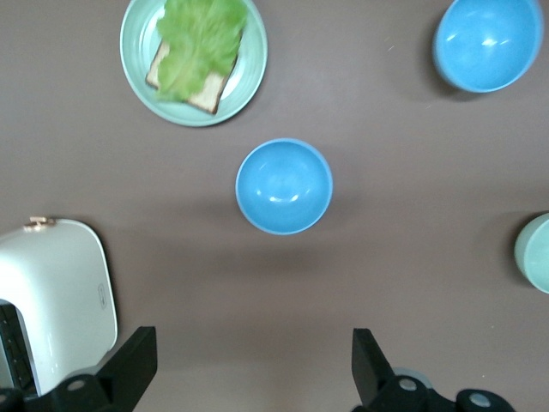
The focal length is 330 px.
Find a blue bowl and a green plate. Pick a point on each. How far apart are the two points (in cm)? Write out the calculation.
Blue bowl: at (285, 184), depth ≈ 50.8 cm
Green plate: at (140, 38), depth ≈ 45.6 cm
Gap across the image ≈ 28.4 cm
Depth gap = 50.8 − 45.6 = 5.2 cm
Distance = √(gap across the image² + depth gap²) = √(28.4² + 5.2²) = 28.9 cm
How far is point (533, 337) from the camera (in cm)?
58.2
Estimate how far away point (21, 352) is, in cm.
42.4
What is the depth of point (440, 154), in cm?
51.1
